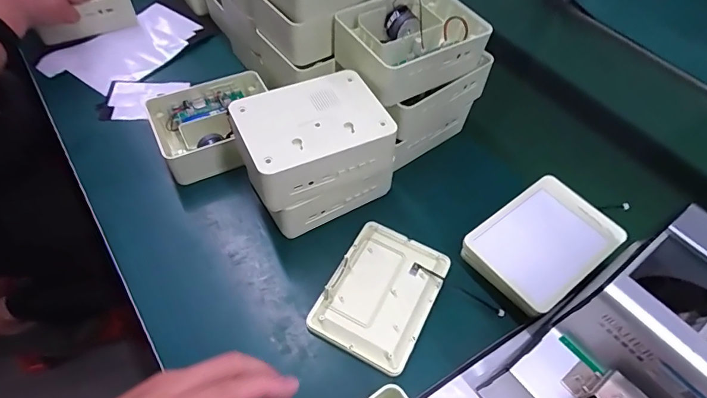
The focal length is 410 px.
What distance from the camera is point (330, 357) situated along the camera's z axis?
369mm

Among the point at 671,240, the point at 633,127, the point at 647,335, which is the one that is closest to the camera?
the point at 647,335

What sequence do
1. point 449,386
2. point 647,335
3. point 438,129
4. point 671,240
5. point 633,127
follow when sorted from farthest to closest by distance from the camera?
point 633,127
point 438,129
point 449,386
point 671,240
point 647,335

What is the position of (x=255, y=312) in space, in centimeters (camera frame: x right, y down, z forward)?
(-9.5, 11.0, 38.6)

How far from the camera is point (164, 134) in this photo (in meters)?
0.491

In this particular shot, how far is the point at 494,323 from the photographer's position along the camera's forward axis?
0.397m

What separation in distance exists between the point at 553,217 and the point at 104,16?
0.675 meters

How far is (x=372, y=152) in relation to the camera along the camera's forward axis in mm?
390

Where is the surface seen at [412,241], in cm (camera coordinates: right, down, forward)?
(6.2, 4.6, 43.4)

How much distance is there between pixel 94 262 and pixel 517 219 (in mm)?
647

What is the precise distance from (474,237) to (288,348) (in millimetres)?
211

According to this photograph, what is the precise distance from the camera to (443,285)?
0.410 meters

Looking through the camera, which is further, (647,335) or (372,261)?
(372,261)

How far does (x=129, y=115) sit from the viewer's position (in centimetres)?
53.1

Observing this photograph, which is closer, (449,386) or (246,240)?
(449,386)

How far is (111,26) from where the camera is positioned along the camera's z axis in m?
0.640

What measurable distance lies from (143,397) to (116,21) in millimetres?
590

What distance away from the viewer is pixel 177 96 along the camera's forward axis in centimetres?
50.2

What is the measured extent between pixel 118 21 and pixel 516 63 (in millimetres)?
718

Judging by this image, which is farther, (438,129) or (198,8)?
(198,8)

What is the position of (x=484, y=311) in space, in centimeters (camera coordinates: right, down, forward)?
(13.1, 11.3, 40.4)

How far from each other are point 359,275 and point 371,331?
5.8 centimetres

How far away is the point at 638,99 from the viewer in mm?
800
